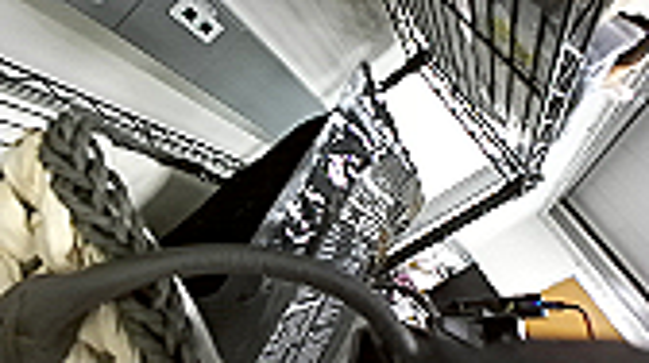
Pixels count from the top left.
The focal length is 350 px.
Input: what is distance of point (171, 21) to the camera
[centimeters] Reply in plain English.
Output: The camera is separated from point (171, 21) by 46.7 centimeters.
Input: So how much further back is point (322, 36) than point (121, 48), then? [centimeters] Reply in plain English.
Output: Point (322, 36) is farther from the camera than point (121, 48) by 16.2 centimeters.
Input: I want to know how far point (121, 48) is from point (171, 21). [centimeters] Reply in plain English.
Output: A string stretched from point (121, 48) to point (171, 21) would measure 8.9 centimeters.
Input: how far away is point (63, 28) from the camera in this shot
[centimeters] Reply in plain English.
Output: The z-distance from the camera to point (63, 28) is 45.0 centimeters.
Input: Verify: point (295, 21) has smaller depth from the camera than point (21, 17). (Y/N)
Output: N
